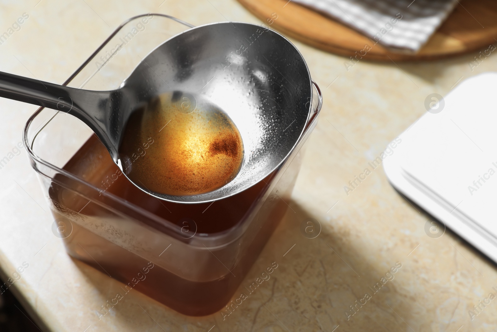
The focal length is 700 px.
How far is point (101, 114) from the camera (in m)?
0.330
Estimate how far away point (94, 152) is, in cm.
35.1
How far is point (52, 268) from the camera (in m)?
0.368
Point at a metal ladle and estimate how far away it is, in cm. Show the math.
Position in the image: (208, 74)
Edges: (0, 94), (320, 99)
Span in the image = √((320 - 0)² + (99 - 94)²) = 320 px
Actual span ≈ 16.0 cm
Distance from the camera = focal length · actual span / span in the image = 700 · 16.0 / 320 = 35.0 cm
